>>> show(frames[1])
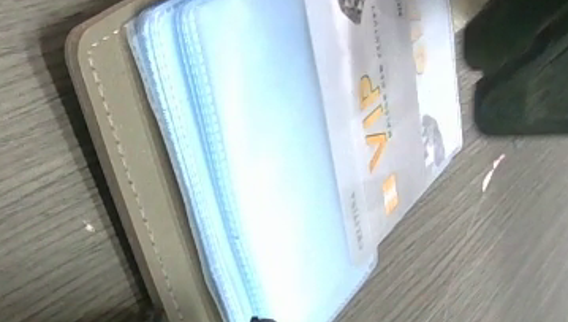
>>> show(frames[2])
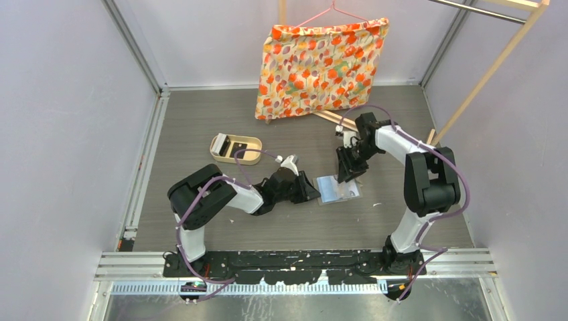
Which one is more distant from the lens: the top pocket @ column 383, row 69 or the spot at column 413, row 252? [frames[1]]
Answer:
the spot at column 413, row 252
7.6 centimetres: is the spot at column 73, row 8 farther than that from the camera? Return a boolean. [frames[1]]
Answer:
true
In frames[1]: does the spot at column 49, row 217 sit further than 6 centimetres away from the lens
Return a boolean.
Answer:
true
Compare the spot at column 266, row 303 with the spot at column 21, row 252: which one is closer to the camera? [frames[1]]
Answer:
the spot at column 21, row 252
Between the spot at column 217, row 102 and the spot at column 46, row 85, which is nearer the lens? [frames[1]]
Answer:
the spot at column 46, row 85
